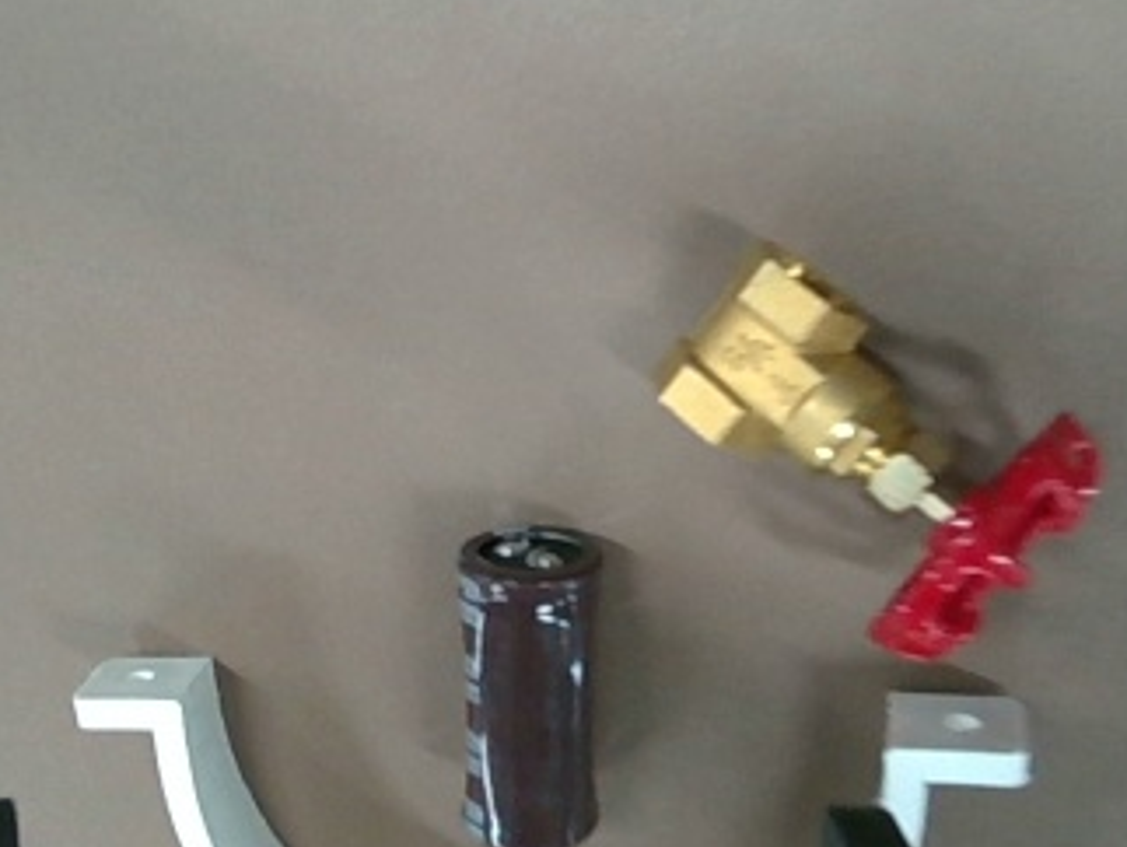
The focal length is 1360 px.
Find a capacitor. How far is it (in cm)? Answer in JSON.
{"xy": [533, 691], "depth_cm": 26.6}
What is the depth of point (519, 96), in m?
0.266
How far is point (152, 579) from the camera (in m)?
0.310
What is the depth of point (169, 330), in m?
0.295
